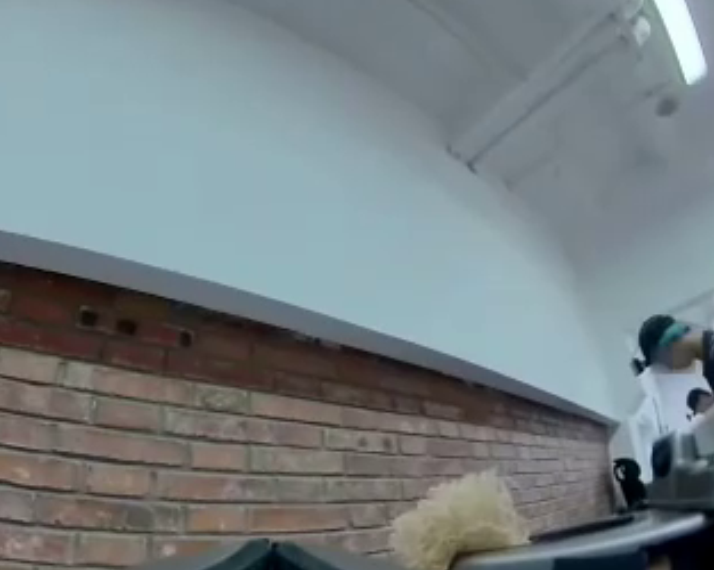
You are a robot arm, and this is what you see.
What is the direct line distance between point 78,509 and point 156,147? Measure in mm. 753
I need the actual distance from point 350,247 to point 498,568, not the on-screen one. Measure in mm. 852
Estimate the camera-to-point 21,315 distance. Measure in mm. 441
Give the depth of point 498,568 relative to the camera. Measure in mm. 105
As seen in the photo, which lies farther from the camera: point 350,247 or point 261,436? point 350,247
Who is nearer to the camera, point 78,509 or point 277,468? point 78,509
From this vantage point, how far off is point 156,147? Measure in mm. 688
